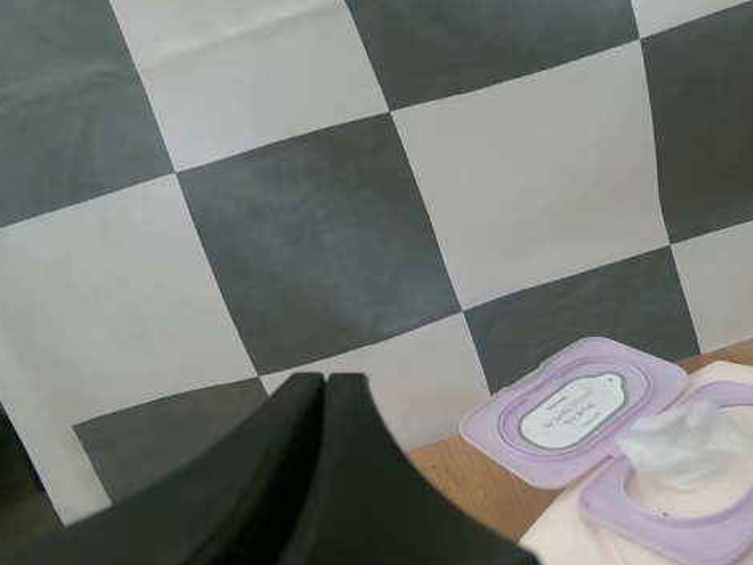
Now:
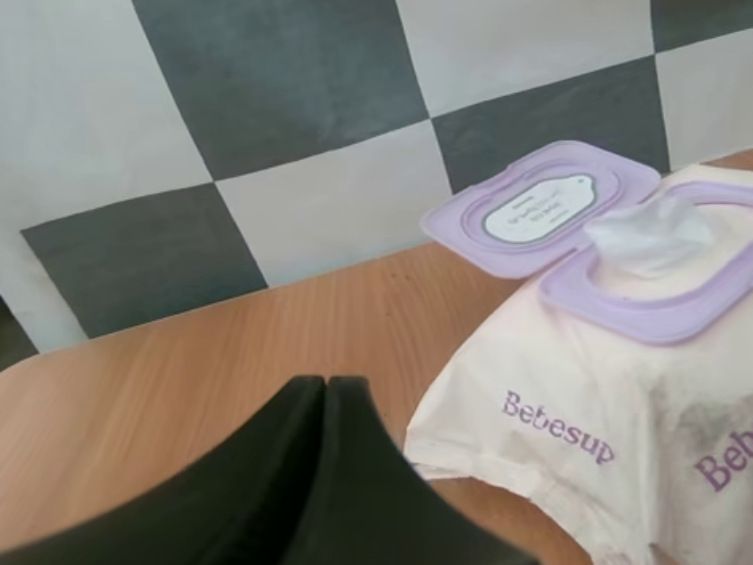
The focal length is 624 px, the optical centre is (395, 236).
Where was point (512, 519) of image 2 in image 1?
out of view
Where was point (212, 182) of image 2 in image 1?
[257, 377]
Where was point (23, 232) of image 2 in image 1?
[74, 427]
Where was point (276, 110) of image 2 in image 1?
[318, 309]
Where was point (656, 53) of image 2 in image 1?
[671, 244]
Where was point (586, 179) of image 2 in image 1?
[615, 378]
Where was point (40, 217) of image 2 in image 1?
[92, 413]
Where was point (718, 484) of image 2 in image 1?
out of view
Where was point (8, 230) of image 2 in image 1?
[61, 425]
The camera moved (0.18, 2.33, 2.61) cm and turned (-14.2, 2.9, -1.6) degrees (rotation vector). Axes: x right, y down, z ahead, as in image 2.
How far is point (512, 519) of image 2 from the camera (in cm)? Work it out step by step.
Same point in image 1: out of view, so can't triangulate
Depth by eye ≈ 25.0 cm
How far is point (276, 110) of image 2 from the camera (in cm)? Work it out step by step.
Same point in image 1: (318, 309)
Lens distortion: small
With the camera's turn undone = (318, 309) rotated by (14.2, -2.9, 1.6) degrees = (285, 151)
Shift in y = 151 − 110 = 41 px
Pixels from centre = 151 − 236 = -85 px
Depth = (focal length × move down − pixels from centre × move ahead) ÷ shift = (624 × 2.33 − (-85) × 2.61) ÷ 41 = (1453.92 − (-221.85)) ÷ 41 = 1675.77 ÷ 41 = 40.9 cm
